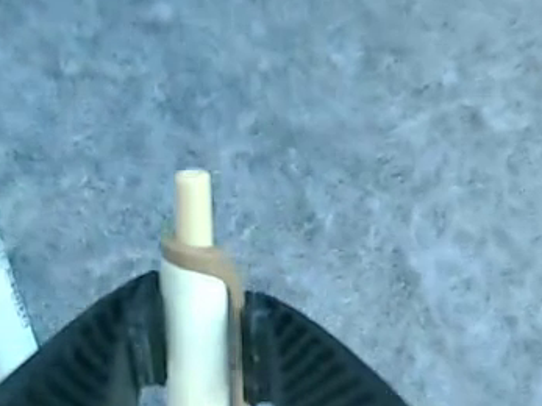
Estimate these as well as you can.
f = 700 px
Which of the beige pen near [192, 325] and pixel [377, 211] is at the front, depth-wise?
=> beige pen near [192, 325]
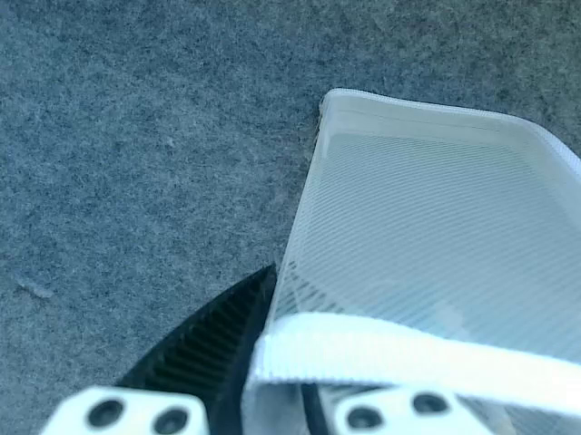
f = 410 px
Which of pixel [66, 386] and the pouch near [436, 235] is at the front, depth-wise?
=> pouch near [436, 235]
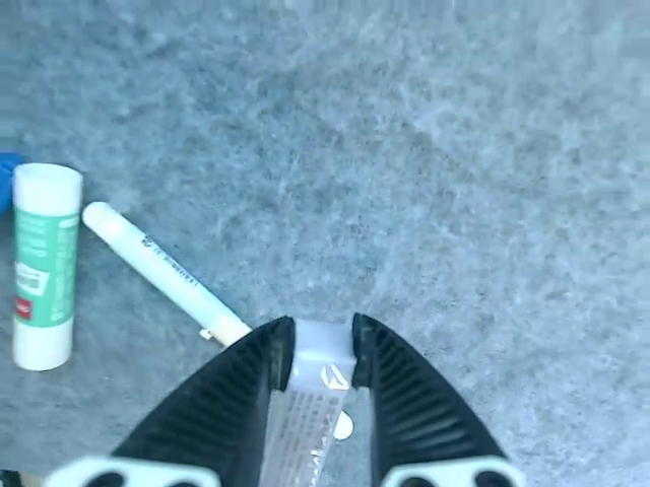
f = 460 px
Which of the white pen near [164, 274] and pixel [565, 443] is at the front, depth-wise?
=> white pen near [164, 274]
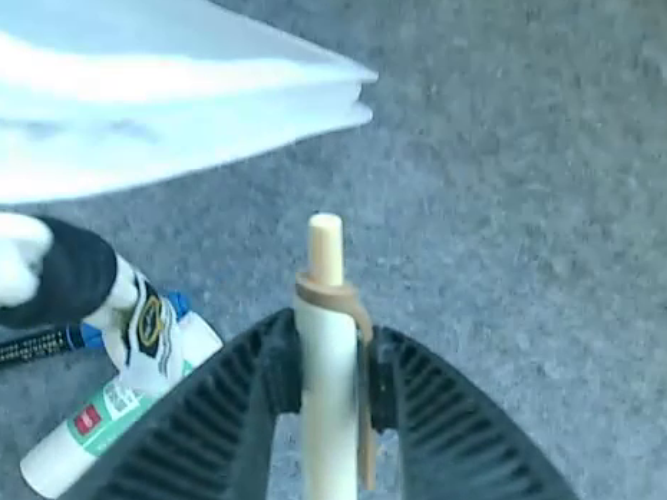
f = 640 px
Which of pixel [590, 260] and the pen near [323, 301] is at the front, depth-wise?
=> pen near [323, 301]
